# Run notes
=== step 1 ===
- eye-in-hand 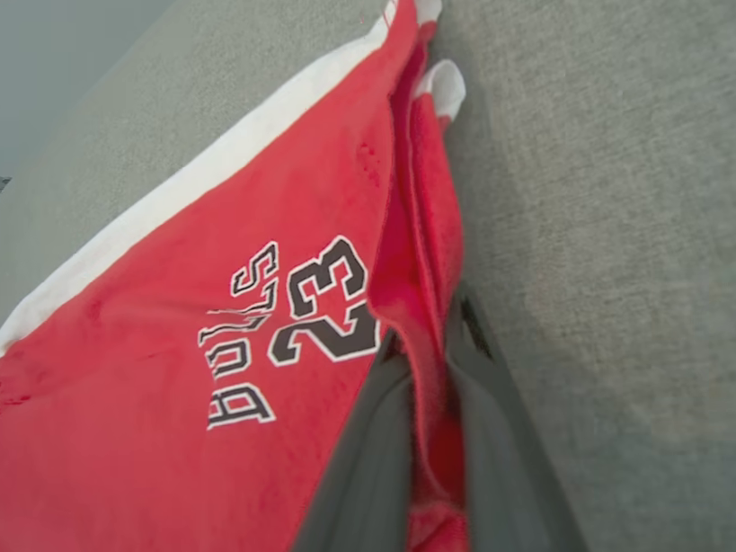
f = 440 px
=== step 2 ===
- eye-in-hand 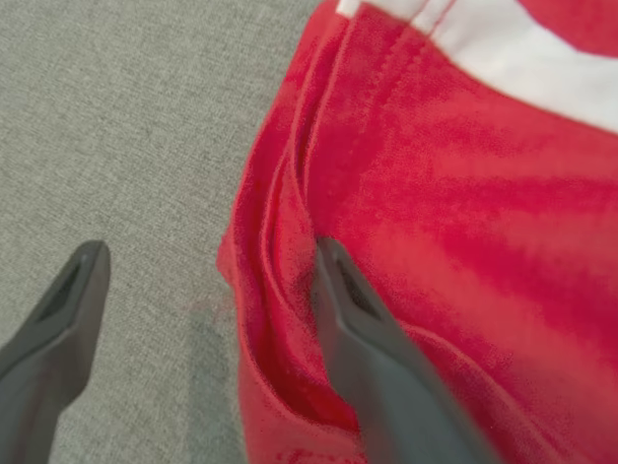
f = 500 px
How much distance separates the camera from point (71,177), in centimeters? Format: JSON {"estimate_cm": 16.0}
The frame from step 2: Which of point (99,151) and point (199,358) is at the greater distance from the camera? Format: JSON {"estimate": "point (99,151)"}
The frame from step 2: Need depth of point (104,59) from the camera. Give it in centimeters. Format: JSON {"estimate_cm": 17.0}
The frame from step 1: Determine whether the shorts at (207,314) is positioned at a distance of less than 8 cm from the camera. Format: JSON {"estimate": false}
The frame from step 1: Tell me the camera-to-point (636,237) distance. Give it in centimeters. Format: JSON {"estimate_cm": 8.8}
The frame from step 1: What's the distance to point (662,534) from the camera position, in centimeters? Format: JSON {"estimate_cm": 8.2}
